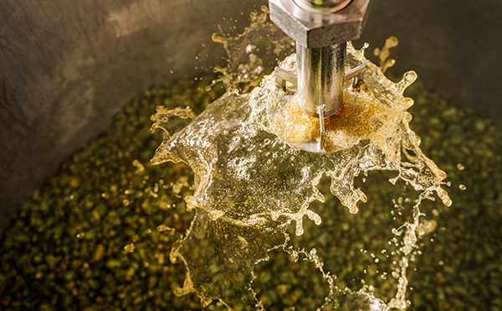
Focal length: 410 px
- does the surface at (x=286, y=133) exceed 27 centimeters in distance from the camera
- yes
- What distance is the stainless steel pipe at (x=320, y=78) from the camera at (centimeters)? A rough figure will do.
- Estimated at 27 centimeters.
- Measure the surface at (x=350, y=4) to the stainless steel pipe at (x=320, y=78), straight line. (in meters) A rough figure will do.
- Roughly 0.06 meters.
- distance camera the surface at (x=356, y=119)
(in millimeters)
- Somewhere near 360 millimeters.
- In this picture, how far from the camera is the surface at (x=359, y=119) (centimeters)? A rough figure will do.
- 36 centimeters.
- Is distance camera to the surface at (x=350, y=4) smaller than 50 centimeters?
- yes
